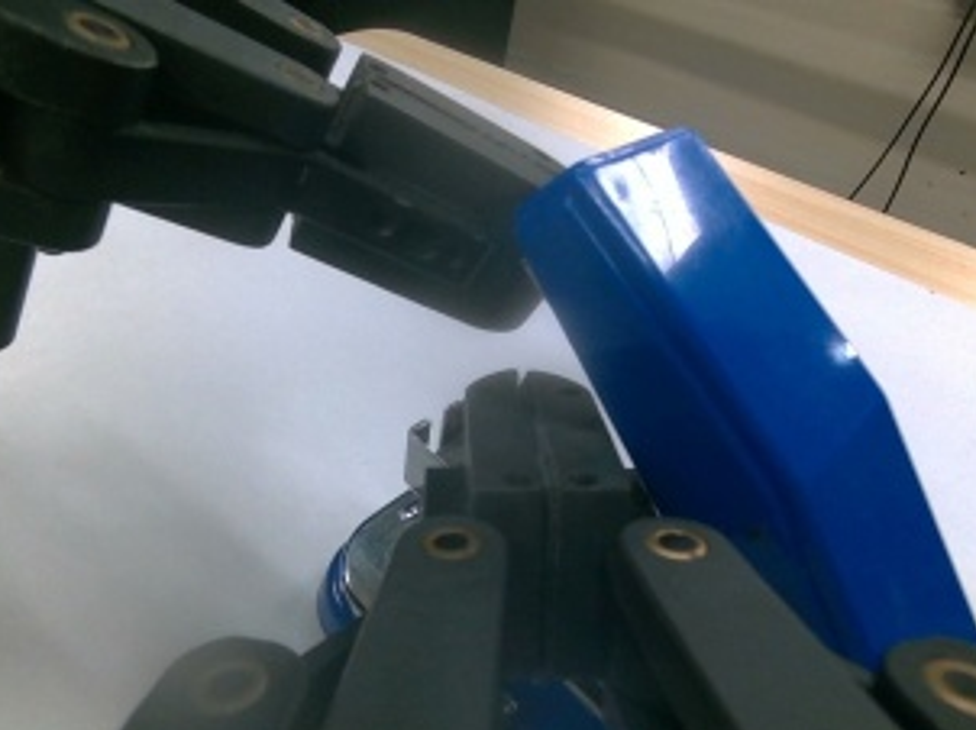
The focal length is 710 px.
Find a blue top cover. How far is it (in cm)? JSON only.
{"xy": [735, 385], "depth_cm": 6.7}
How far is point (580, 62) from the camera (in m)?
1.386
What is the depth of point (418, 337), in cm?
20.9
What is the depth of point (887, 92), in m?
1.111
